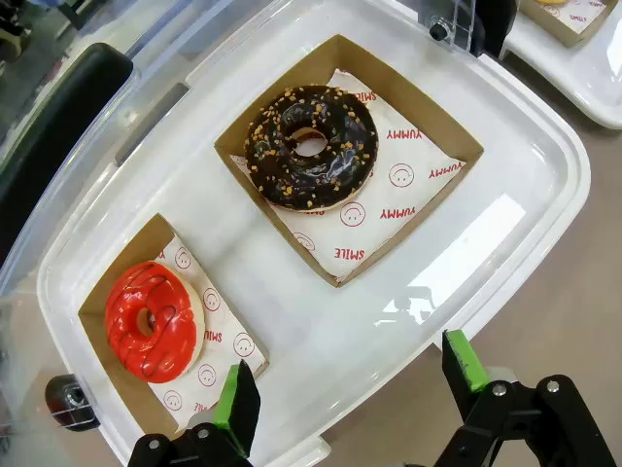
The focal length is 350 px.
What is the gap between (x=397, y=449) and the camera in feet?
0.726

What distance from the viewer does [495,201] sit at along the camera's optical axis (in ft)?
0.715

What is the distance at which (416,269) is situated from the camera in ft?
0.738

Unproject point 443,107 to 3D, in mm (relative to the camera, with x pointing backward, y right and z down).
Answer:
(-228, 96, -93)

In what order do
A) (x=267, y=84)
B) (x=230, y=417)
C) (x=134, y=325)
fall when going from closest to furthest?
(x=230, y=417) < (x=134, y=325) < (x=267, y=84)

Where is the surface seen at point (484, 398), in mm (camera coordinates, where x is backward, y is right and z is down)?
(-83, 49, 45)

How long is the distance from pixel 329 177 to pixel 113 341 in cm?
20.6

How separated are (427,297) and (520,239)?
0.248ft

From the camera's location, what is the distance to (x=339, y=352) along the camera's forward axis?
0.746 feet

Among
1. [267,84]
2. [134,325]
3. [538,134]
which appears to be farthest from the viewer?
[267,84]

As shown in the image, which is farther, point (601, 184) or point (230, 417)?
point (601, 184)

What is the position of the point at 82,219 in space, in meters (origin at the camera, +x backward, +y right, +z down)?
(-0.292, -0.221, -0.018)

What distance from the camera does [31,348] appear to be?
0.310 meters

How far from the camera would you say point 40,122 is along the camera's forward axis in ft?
0.219

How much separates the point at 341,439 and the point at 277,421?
0.164 feet

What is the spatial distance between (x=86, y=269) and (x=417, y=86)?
0.326 m

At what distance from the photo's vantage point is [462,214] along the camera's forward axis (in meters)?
0.223

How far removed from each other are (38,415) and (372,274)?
434 mm

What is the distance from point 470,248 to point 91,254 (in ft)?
1.044

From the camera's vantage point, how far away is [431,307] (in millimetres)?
218

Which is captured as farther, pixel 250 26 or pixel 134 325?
pixel 250 26

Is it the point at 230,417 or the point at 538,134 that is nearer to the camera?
the point at 230,417

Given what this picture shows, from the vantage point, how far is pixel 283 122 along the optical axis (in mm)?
233
